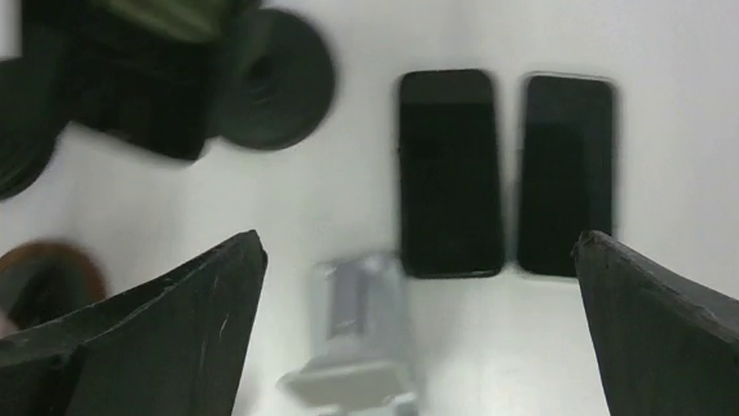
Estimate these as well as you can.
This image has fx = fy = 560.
**How wide does the hand have to open to take the black phone seen at x=451, y=193? Reply in plain English.**
I'd put it at 7.1 centimeters.

**If you measured the black phone seen at x=451, y=193 with a tape, what would you get along its longest side? Reply in plain English.**
Around 15.1 centimeters, longest side.

**I want to know how far the black phone seen at x=451, y=193 is from the camera. Reply in plain English.**
The camera is 39.5 centimeters from the black phone seen at x=451, y=193.

